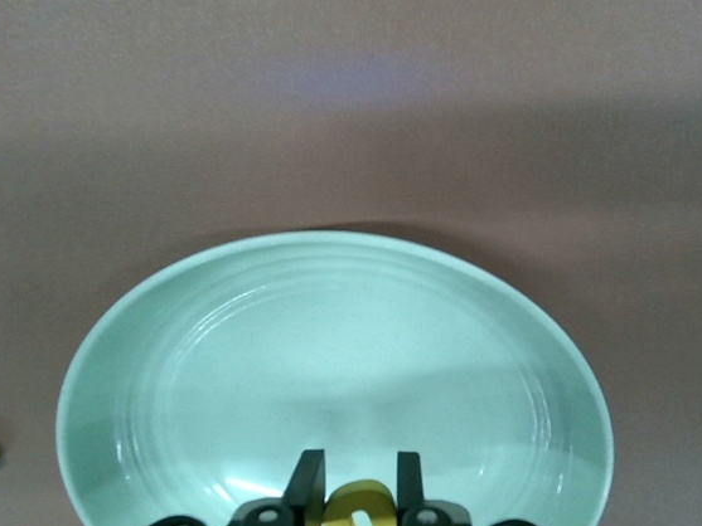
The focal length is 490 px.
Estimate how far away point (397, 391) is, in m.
0.183
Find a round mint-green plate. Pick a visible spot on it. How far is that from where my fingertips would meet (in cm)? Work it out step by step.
Where the fingertips would meet: at (362, 481), depth ≈ 16.4 cm
Round mint-green plate: at (359, 346), depth ≈ 17.5 cm
Ahead = object depth - fingertip depth = 17.5 - 16.4 = 1.1 cm
Right of the fingertips ≈ -0.2 cm
Down from the fingertips ≈ -4.4 cm
Straight-line distance = √(ahead² + right² + down²) = √(1.1² + (-0.2)² + (-4.4)²) = 4.5 cm
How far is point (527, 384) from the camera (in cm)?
17.5
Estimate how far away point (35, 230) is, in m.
0.164
